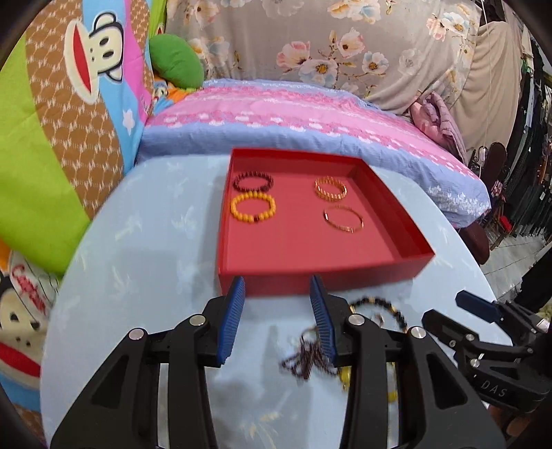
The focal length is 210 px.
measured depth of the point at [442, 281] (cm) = 23
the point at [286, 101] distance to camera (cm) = 71
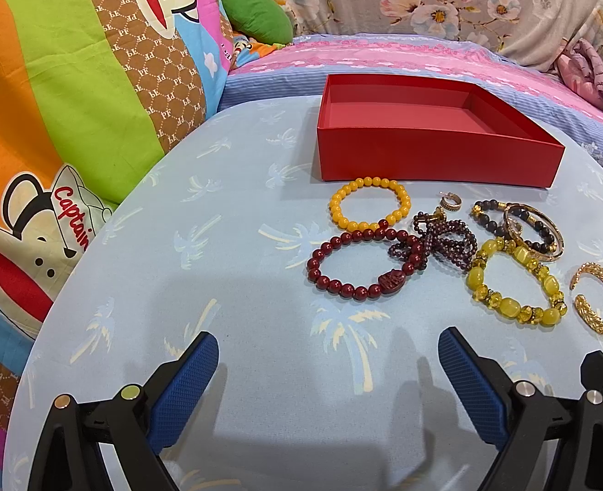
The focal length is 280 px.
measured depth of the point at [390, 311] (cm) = 14
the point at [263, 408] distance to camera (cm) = 12
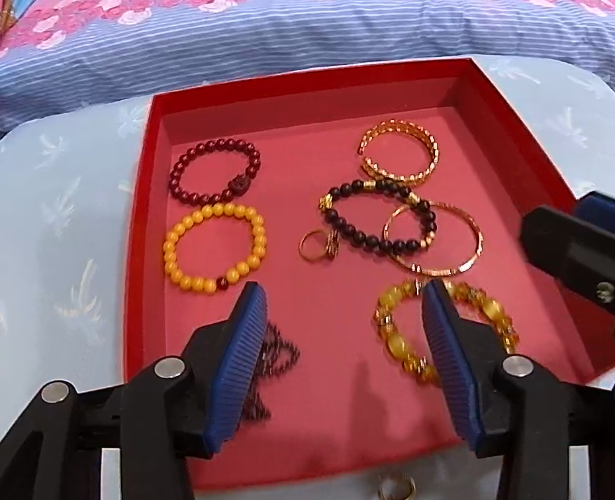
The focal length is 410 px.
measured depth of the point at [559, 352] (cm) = 19
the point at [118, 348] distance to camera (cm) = 21
